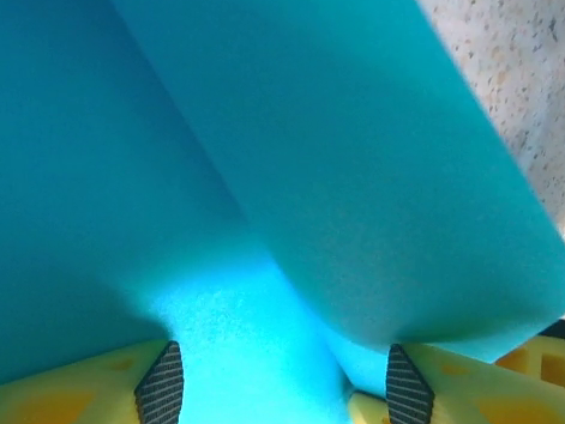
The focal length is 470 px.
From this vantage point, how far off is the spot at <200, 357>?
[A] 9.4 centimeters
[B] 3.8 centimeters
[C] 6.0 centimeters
A
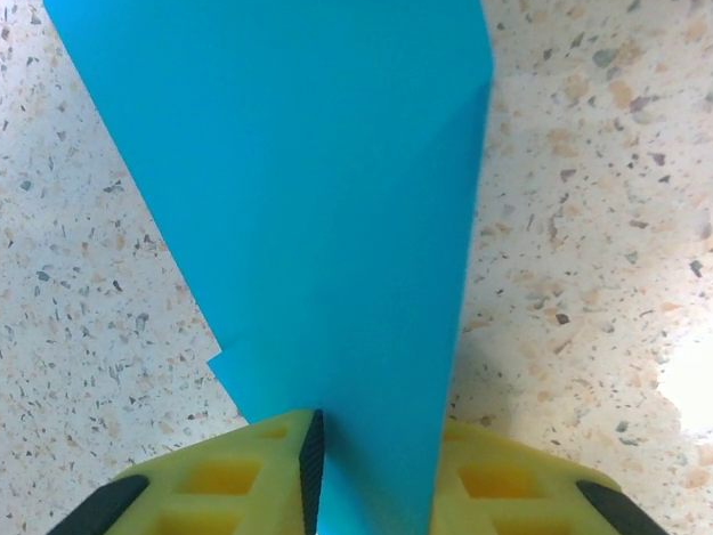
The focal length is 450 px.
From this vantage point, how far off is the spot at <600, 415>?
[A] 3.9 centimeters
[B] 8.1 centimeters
B
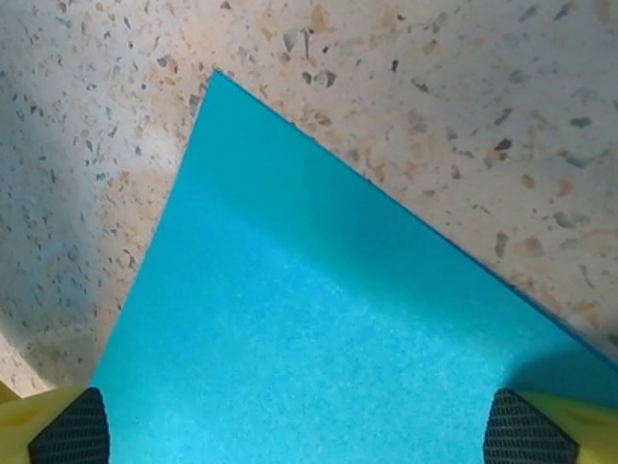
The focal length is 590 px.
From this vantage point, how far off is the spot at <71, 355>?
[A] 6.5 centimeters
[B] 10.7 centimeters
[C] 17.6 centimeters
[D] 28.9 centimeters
C
